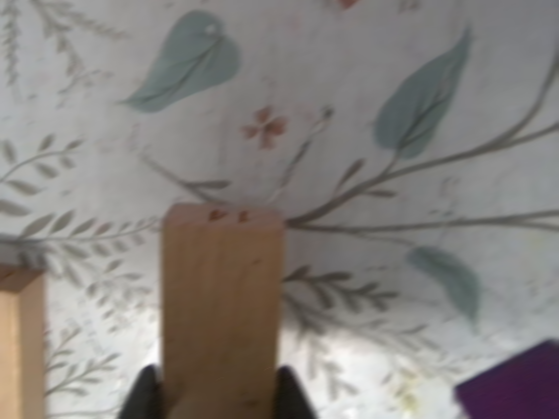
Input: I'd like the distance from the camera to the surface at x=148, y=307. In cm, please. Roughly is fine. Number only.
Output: 12
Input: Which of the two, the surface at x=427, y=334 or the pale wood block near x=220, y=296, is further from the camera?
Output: surface at x=427, y=334
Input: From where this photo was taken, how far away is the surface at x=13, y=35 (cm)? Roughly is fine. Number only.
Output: 10
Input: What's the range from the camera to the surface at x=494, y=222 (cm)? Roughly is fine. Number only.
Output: 11
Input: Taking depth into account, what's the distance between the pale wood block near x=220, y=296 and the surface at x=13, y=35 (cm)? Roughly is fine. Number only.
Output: 9
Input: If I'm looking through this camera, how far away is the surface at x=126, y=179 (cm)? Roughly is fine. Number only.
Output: 11
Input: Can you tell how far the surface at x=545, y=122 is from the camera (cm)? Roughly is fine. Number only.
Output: 10
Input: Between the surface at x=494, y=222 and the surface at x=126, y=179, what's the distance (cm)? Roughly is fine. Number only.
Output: 10
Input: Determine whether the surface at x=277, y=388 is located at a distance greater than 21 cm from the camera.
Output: No.
